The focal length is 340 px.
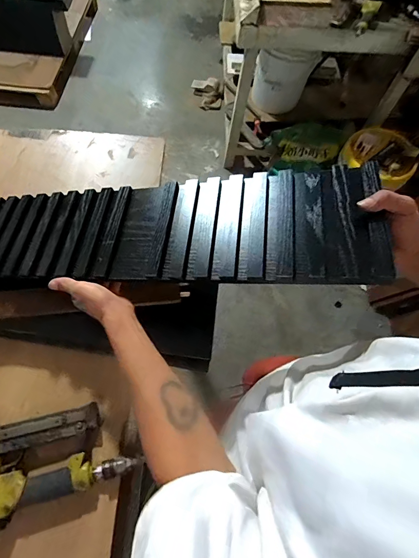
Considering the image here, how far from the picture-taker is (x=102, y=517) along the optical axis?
534mm

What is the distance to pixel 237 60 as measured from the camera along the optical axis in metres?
2.128

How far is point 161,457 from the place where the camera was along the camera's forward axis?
390 mm

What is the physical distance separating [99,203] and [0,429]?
0.405 meters

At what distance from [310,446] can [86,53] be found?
2.899m

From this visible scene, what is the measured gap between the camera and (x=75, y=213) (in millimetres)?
580

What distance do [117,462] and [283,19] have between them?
59.76 inches

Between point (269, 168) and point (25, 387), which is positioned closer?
point (25, 387)

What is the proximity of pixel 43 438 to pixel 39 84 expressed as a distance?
7.309 ft

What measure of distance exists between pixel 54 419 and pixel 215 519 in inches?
14.67

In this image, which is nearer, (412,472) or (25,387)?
(412,472)

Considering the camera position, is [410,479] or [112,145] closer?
[410,479]

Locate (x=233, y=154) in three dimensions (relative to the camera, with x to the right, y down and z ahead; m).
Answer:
(0.126, -0.731, 1.919)

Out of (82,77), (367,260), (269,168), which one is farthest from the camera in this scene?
(82,77)

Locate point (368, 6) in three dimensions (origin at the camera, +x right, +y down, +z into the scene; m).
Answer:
(0.595, -1.041, 1.263)

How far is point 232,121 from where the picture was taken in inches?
73.11

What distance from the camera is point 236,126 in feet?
6.119

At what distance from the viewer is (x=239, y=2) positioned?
1.251m

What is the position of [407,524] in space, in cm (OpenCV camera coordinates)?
(9.2, 11.4, 18.1)

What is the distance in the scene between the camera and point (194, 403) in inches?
16.89

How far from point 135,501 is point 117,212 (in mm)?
471

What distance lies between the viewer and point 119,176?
0.767 m

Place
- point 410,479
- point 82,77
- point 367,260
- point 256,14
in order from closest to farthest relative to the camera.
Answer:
point 410,479
point 367,260
point 256,14
point 82,77
